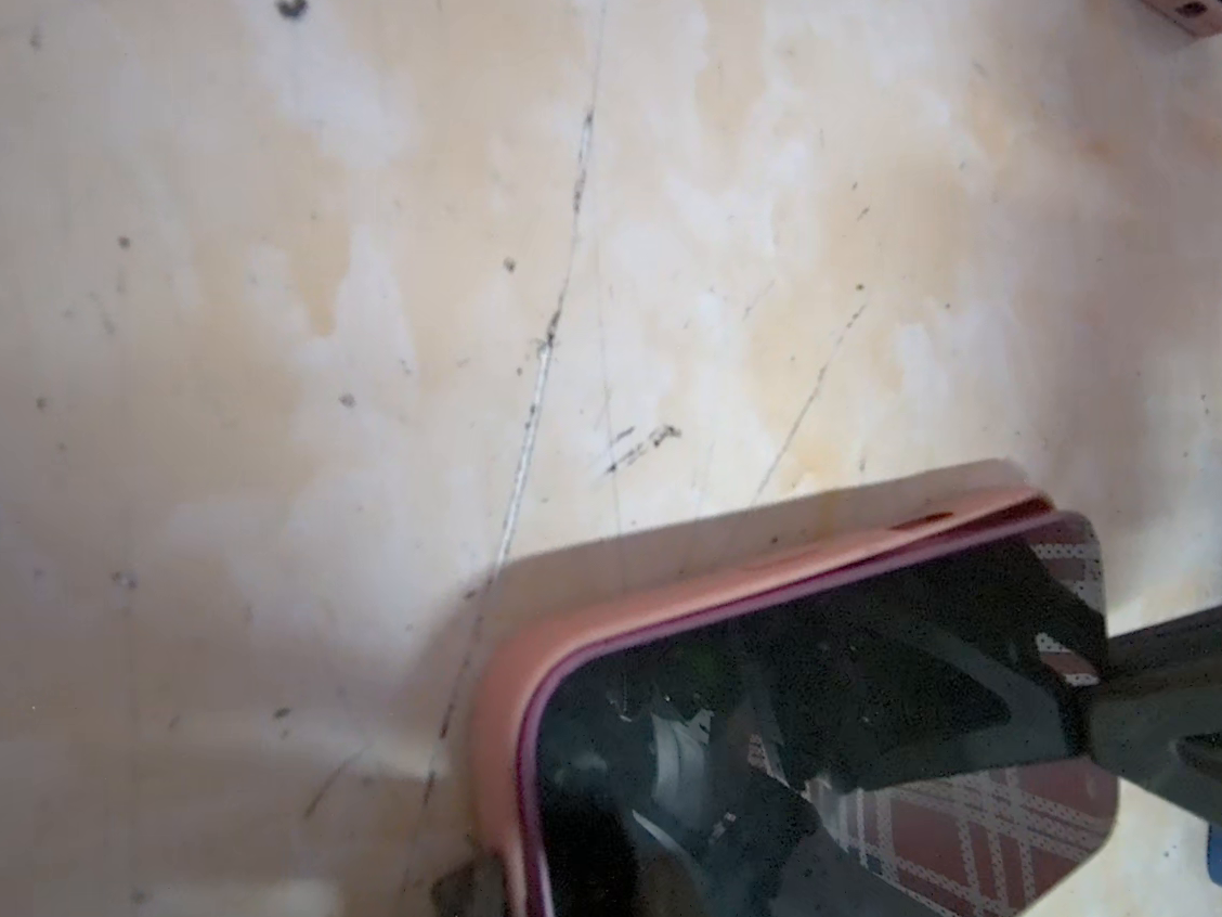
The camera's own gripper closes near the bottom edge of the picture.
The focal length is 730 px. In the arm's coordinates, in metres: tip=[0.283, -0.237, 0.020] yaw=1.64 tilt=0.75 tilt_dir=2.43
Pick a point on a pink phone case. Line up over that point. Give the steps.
Pink phone case: at (521, 677)
Where the gripper would land: (562, 908)
Error right in the picture: about -0.004 m
Error up in the picture: about 0.027 m
Picture right, in the arm's axes = (cos(yaw), sin(yaw)) = (cos(1.64), sin(1.64)) = (-0.069, 0.998)
Picture up, in the arm's axes = (-sin(yaw), cos(yaw)) = (-0.998, -0.069)
Move = error right * picture right + error up * picture up = -0.004 * (-0.069, 0.998) + 0.027 * (-0.998, -0.069) = (-0.027, -0.006) m
Target = tip + move = (0.283, -0.237) + (-0.027, -0.006) = (0.256, -0.243) m
Distance to move = sqrt((-0.027)^2 + (-0.006)^2) = 0.028 m
Lined up before the move (within 0.02 m)? 0.028 >= 0.02, so no
